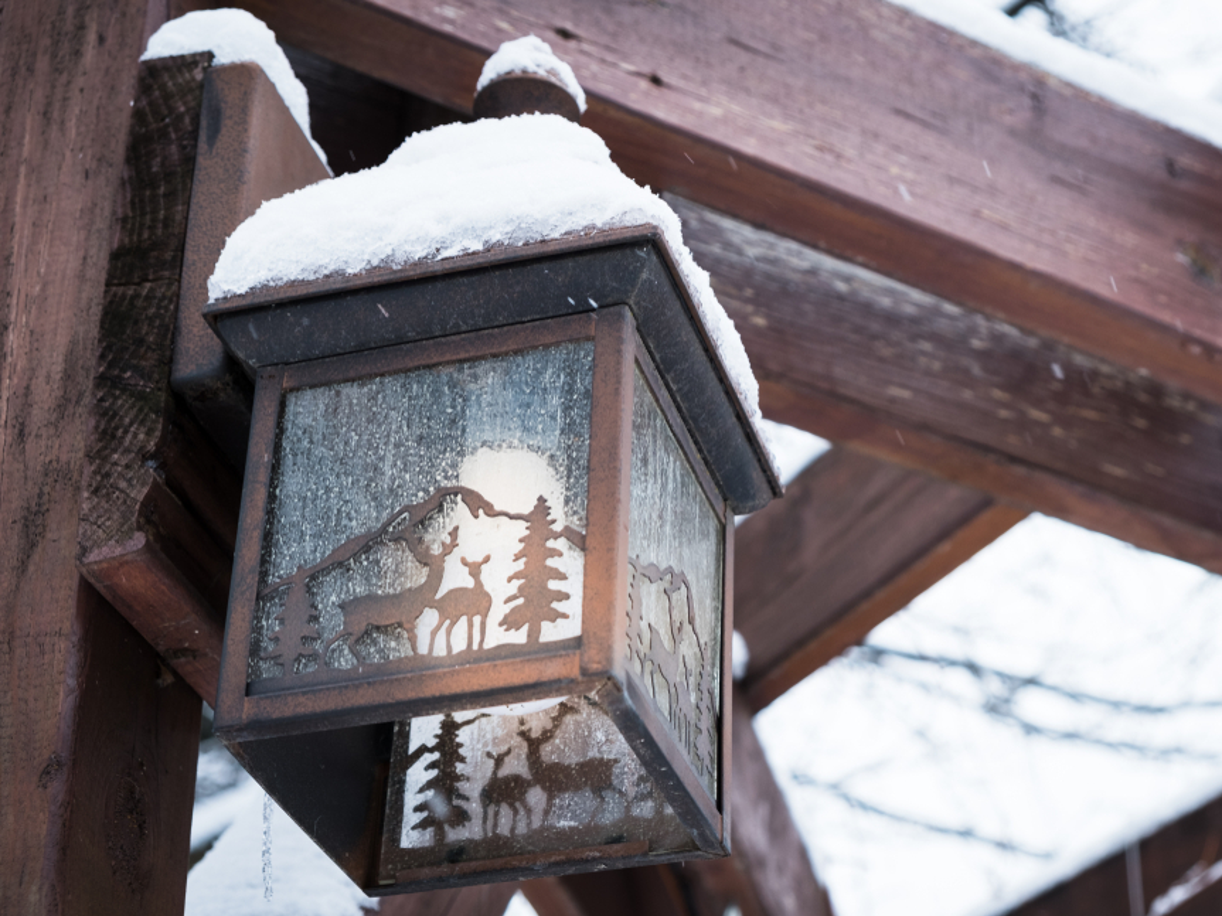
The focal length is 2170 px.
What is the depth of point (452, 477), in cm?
79.8
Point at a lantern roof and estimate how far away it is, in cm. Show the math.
Position in the image: (500, 225)
Edges: (266, 204), (734, 327)
Size in pixels = √((734 - 266)² + (327 - 204)²) = 484 px
True size ≈ 18.8 cm
Distance = focal length · true size / size in pixels = 2170 · 18.8 / 484 = 84.3 cm
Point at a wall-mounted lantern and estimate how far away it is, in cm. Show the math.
Position in the image: (490, 562)
Edges: (479, 879), (518, 75)
Size in pixels = √((518 - 479)² + (879 - 75)²) = 805 px
True size ≈ 30.4 cm
Distance = focal length · true size / size in pixels = 2170 · 30.4 / 805 = 81.9 cm
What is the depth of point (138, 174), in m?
0.95
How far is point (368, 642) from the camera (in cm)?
77.9
